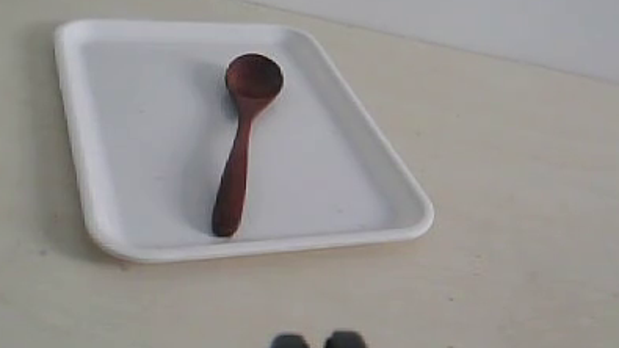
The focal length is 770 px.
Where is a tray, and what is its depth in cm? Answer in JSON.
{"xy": [151, 119], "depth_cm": 48.7}
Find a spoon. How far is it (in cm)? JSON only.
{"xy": [253, 77], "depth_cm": 52.0}
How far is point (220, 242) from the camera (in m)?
0.406
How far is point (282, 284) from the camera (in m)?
0.392
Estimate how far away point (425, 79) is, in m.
0.616
